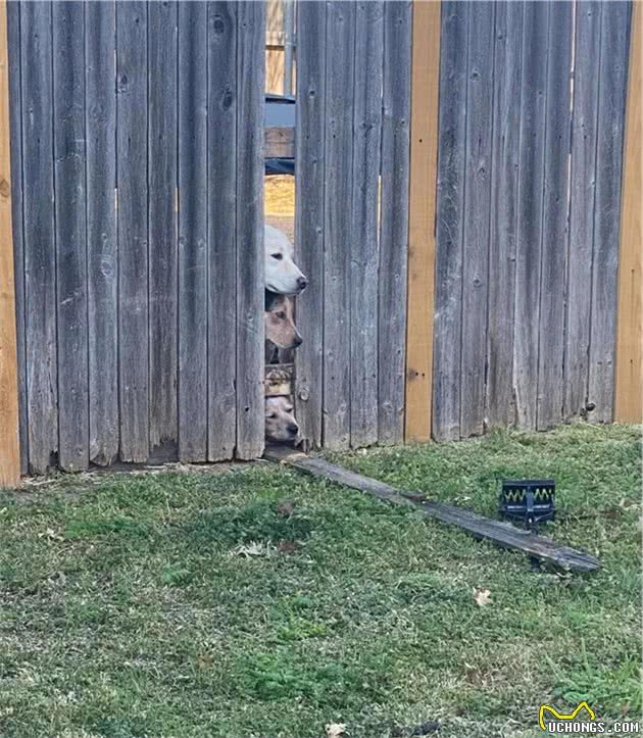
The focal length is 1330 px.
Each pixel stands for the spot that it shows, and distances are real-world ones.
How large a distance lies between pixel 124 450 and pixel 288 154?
1.61 metres

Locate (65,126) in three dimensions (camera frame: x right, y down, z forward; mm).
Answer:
(-1115, -1060, 5805)

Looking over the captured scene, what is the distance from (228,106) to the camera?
6133 mm

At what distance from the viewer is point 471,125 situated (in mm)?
6730

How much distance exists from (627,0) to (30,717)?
208 inches

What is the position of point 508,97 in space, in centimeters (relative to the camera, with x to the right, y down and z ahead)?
(96, -139, 682)

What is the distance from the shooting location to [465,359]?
6895mm

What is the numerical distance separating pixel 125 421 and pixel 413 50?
2.29m

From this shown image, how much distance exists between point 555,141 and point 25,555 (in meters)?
3.74

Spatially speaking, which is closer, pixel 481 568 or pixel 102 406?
pixel 481 568

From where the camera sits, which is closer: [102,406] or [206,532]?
[206,532]

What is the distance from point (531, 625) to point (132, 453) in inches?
104

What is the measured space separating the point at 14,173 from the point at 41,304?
1.91 ft

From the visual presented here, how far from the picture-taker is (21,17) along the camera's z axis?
18.6 feet

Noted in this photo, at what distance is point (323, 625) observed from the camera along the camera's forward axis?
3.97 meters

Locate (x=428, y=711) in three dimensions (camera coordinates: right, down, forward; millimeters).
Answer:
(271, 872, 3385)

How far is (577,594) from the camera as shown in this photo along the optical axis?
14.0ft

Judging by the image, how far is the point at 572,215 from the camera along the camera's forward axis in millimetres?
7105

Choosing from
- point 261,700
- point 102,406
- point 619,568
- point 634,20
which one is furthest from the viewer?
point 634,20

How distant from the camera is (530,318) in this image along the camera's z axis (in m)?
7.06

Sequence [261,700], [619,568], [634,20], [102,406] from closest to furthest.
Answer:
[261,700]
[619,568]
[102,406]
[634,20]

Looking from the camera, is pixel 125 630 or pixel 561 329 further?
pixel 561 329

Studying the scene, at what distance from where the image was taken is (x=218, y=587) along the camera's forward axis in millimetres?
4320
